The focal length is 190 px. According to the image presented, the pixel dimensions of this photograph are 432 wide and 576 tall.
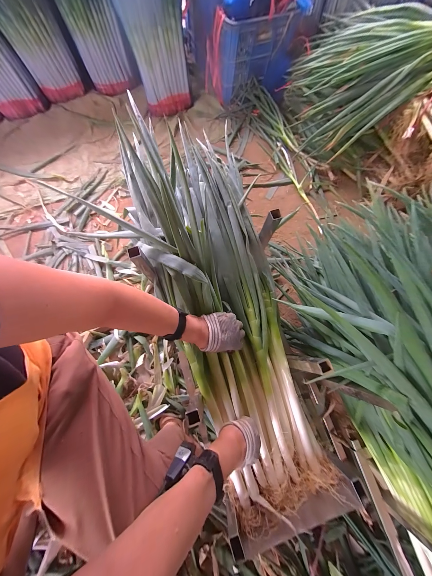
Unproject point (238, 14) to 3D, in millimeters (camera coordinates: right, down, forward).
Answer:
(98, -1165, 833)

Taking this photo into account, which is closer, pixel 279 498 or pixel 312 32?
pixel 279 498

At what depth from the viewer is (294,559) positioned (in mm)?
506

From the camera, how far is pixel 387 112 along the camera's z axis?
77.2cm

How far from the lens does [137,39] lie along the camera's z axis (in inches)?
34.08

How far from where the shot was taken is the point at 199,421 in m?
0.35

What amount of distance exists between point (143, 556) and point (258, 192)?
1157mm

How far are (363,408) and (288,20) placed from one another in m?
1.54

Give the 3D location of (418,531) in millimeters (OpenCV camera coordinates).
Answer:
(402, 484, 381)

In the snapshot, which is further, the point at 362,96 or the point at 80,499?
the point at 362,96

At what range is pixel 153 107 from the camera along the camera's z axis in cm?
109.3

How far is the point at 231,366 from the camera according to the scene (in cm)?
51.3

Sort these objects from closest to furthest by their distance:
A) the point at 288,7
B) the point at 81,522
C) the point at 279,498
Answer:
the point at 81,522
the point at 279,498
the point at 288,7

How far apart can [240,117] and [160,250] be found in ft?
3.73

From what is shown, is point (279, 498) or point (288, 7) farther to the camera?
point (288, 7)

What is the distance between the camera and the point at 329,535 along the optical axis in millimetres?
534

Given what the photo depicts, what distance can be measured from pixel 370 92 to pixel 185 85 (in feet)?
2.81

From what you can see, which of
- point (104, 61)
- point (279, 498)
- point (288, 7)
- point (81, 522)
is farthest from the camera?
point (104, 61)

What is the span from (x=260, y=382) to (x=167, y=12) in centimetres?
142.8

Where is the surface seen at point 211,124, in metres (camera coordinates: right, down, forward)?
(-0.027, -0.941, 1.126)

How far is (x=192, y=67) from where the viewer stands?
1234 mm

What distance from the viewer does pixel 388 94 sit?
2.529ft

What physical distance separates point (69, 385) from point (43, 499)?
0.14 meters
